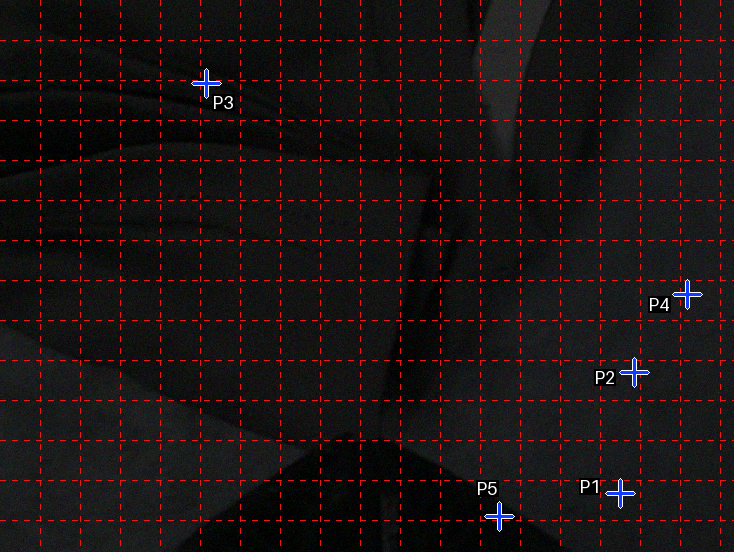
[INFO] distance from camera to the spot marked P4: 21 centimeters
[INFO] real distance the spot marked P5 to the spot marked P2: 12 centimeters
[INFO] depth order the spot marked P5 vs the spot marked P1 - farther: the spot marked P1
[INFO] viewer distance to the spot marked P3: 19 centimeters
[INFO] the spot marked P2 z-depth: 22 centimeters
